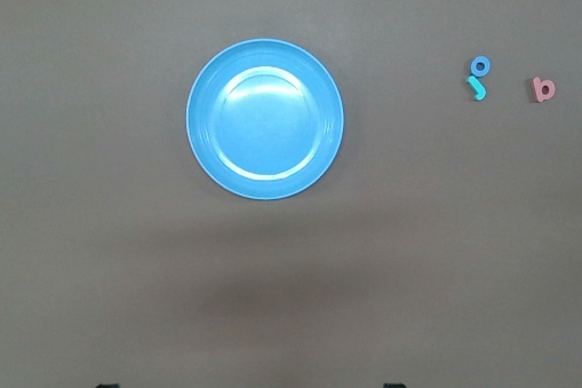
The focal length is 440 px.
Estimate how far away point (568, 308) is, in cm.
64.7
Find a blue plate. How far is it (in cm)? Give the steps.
Location: (263, 107)
Edge pixels: (265, 39), (265, 198)
Apparent span = 198 - 39 = 159 px
Physical span ≈ 19.6 cm
Depth = focal length · physical span / apparent span = 440 · 19.6 / 159 = 54.2 cm
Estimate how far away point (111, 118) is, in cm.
57.2
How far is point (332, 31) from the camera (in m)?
0.555
